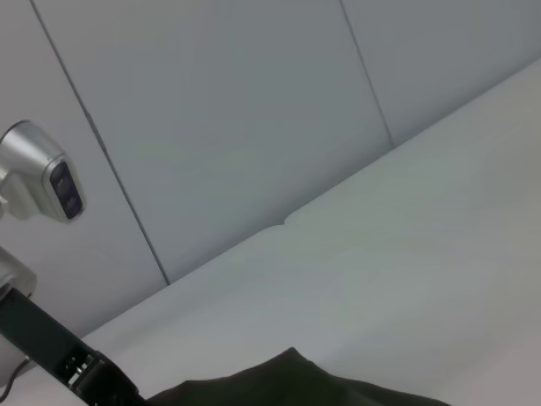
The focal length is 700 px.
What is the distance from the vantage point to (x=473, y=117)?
3.237ft

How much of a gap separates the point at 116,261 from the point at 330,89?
0.37m

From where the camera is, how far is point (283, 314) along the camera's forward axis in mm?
653

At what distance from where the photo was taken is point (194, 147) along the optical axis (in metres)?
0.88

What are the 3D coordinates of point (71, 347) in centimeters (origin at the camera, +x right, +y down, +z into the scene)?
(-12.3, 8.9, 43.8)

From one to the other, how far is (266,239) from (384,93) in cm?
29.8

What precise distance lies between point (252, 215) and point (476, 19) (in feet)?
1.54

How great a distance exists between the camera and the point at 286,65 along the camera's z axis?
929mm

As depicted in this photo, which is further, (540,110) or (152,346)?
(540,110)

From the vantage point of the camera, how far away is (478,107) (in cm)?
102.5

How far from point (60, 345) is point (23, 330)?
2.4cm

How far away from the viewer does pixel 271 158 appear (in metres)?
0.93

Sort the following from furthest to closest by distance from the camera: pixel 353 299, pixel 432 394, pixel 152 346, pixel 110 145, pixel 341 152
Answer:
1. pixel 341 152
2. pixel 110 145
3. pixel 152 346
4. pixel 353 299
5. pixel 432 394

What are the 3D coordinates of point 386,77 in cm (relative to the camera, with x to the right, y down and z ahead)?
(16.5, -18.0, 100.5)

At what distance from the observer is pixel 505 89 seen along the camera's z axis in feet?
3.47

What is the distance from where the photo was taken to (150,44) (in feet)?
2.76

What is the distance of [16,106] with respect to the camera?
30.58 inches

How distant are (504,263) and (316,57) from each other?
0.47m

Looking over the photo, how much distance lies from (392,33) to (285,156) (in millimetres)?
247

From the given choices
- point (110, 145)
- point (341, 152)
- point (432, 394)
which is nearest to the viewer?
point (432, 394)

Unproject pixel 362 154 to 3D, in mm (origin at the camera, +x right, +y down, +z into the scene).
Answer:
(131, -68, 998)

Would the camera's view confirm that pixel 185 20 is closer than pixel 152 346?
No

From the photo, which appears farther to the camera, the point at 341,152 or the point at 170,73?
the point at 341,152
